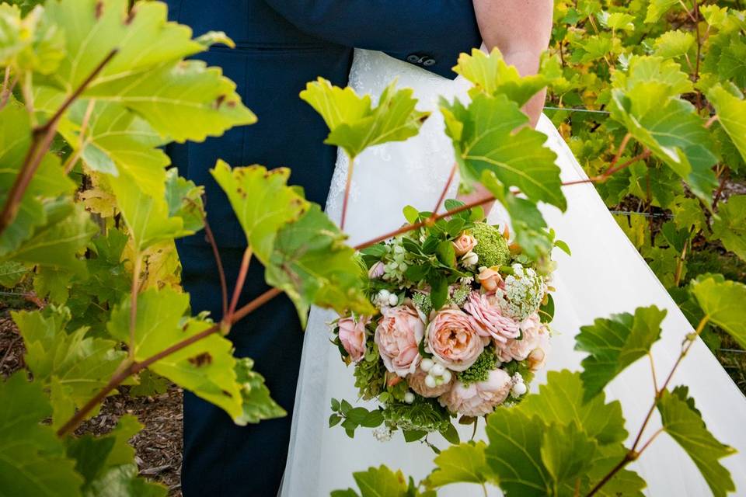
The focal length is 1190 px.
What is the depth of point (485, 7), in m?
1.474
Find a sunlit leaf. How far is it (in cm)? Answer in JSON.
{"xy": [364, 116], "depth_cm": 98.5}
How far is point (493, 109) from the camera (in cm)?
93.6
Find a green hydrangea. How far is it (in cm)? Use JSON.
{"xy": [417, 415], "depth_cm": 142.3}
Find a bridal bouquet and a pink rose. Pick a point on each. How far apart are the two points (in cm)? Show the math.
Bridal bouquet: at (444, 326), depth ≈ 137.4 cm
Pink rose: at (478, 395), depth ≈ 140.0 cm
Gap across the image ≈ 9.3 cm
Depth gap = 140.0 - 137.4 = 2.6 cm
Total distance = sqrt(gap across the image^2 + depth gap^2) = sqrt(9.3^2 + 2.6^2) = 9.7 cm
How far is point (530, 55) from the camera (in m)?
1.474
